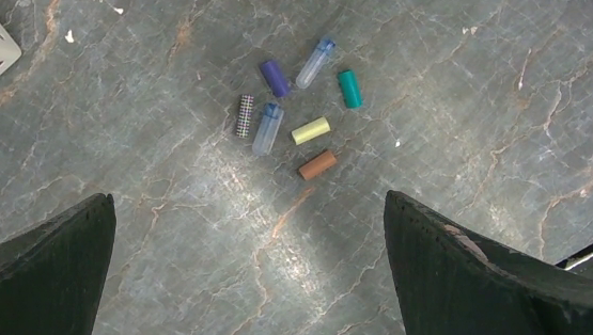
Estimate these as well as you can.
Range to pixel 248,127? Give it in cm. Number only. 38.5
distance from camera to pixel 87,63? Give it in cm. Number only. 36.9
Give the 3D distance separating pixel 87,63 and pixel 204,19. Give it in cm. Number only. 10.6
Could you tell me how far apart pixel 103,25 and pixel 235,105 really are? Give it in cm. Number only. 12.9
Tell me how far into the scene pixel 67,32 sits, measured from the camera. Give it in cm. Number only. 36.4
